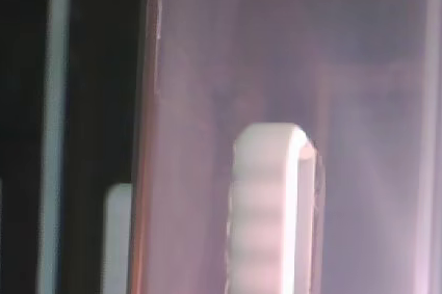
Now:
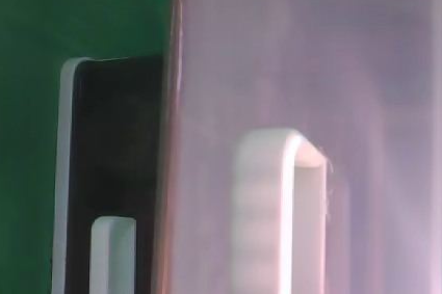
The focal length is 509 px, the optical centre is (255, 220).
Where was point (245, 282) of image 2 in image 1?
moved
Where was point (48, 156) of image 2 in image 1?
out of view
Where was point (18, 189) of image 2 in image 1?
out of view
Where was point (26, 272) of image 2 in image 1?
out of view
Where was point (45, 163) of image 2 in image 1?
out of view
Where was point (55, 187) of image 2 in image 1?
out of view
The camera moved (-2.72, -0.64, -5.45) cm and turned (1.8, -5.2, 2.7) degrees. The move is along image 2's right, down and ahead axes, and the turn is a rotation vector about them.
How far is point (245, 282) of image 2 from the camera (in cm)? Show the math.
In image 1: it moved, so can't triangulate
Estimated depth ≈ 9.8 cm
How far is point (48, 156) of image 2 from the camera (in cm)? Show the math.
In image 1: out of view, so can't triangulate
Estimated depth ≈ 36.9 cm
